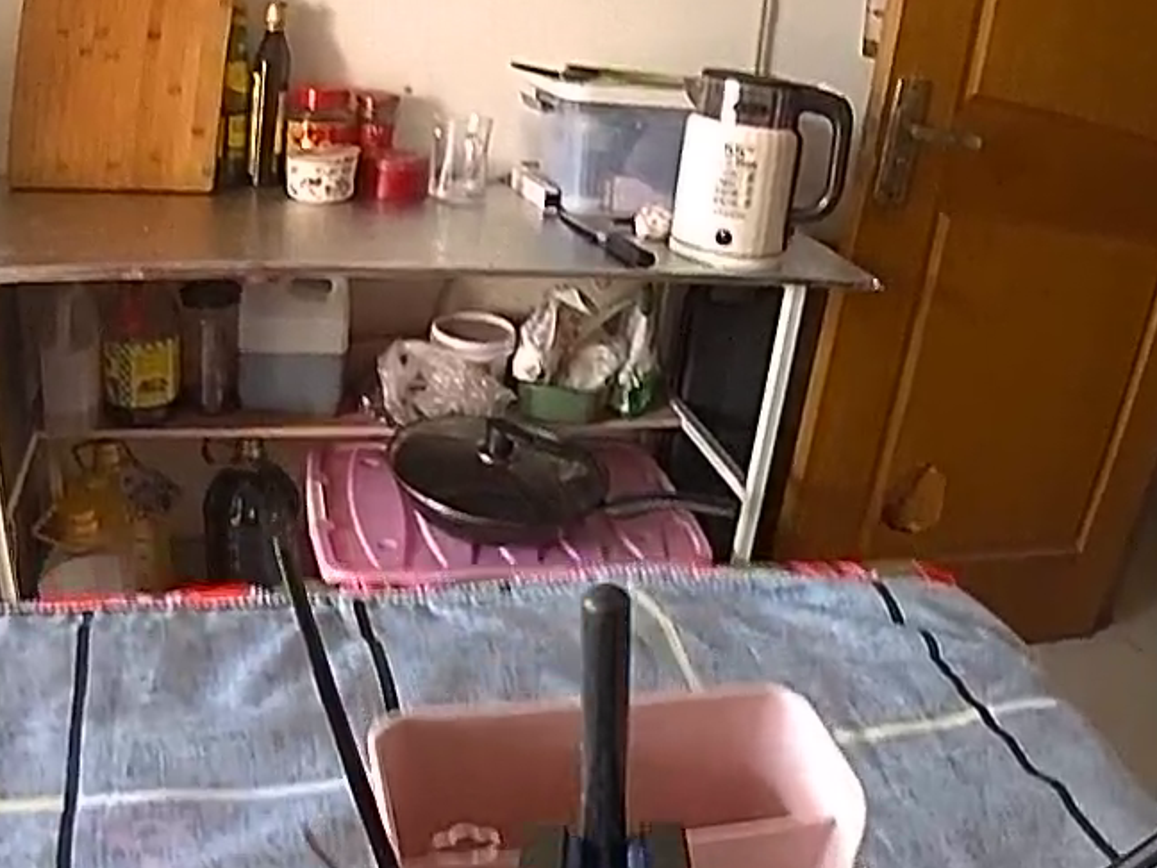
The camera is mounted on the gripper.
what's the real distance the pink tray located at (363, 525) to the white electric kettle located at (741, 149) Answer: Around 0.70 metres, point to point.
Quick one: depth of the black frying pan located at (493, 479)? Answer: About 1.44 metres from the camera.
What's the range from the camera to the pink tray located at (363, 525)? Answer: Somewhere near 1.46 metres.
